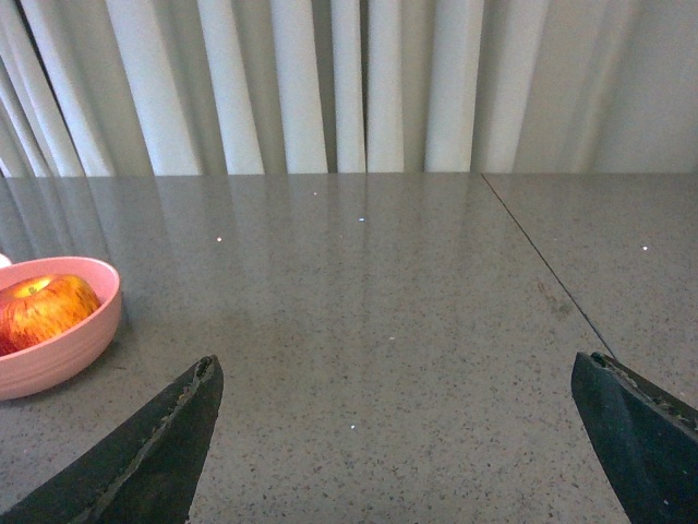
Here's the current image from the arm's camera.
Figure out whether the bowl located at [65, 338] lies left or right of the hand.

left

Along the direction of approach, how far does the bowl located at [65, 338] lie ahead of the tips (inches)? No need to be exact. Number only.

6

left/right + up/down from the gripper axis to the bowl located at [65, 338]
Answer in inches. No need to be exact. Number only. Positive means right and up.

-8, -4

